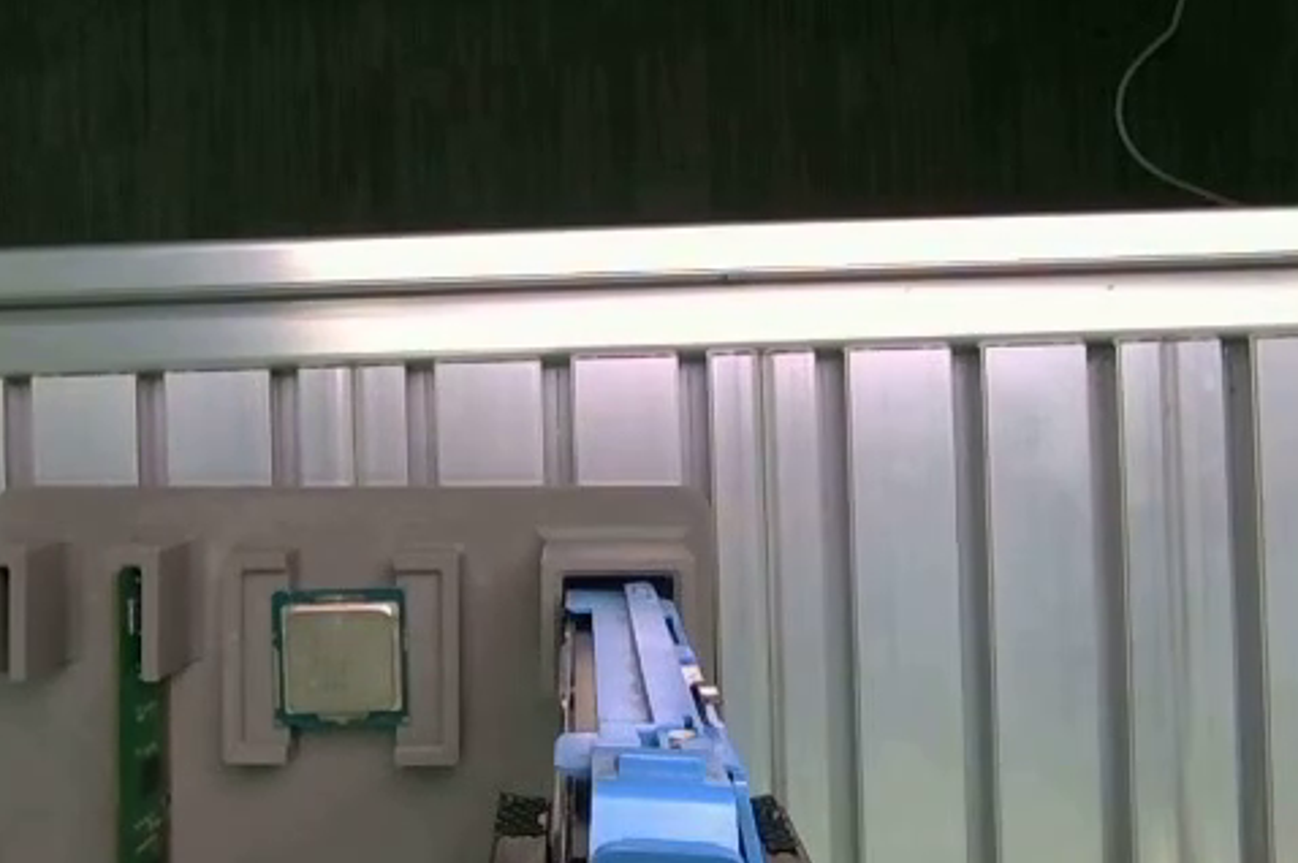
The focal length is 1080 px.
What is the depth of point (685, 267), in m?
0.313
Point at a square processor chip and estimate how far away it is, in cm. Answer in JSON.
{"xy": [338, 660], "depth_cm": 29.1}
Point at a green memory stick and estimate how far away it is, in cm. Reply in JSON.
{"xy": [134, 777], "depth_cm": 28.4}
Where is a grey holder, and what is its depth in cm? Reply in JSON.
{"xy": [468, 804], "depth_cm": 30.1}
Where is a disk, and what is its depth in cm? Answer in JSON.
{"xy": [644, 763], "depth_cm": 14.1}
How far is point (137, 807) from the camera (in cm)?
28.6
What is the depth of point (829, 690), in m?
0.310
